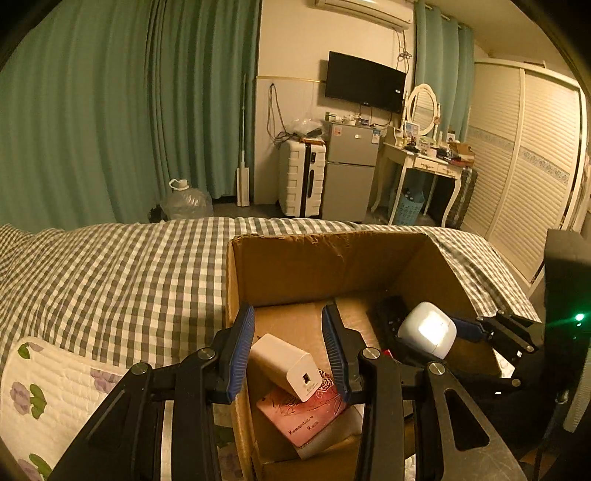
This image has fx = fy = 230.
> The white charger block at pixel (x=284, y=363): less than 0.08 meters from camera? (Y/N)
N
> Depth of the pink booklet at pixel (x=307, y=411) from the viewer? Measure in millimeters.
Its depth is about 158 millimeters.
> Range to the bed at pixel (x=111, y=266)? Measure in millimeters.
It's 270 millimeters away.
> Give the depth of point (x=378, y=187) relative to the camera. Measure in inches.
Estimated at 77 inches.
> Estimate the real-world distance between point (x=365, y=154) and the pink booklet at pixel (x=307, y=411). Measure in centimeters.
About 173 centimeters apart.
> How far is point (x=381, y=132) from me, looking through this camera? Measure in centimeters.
Its depth is about 172 centimeters.
